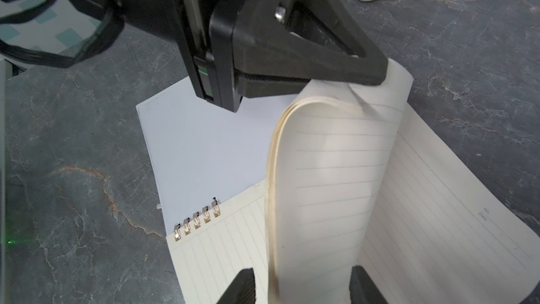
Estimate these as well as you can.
<question>From which side should air be blown at the notebook located at <433, 244> to move it away from the photo's middle, right or left?
A) right
B) left</question>
<answer>B</answer>
<question>If the lined page located at <453, 259> gets towed away from the middle of the image, which side goes last, right or left?
A) left
B) right</question>
<answer>A</answer>
<question>Suppose the photo fades out column by column, beginning on the right. Is the notebook located at <433, 244> gone before the middle of the picture?
A) yes
B) no</question>
<answer>A</answer>
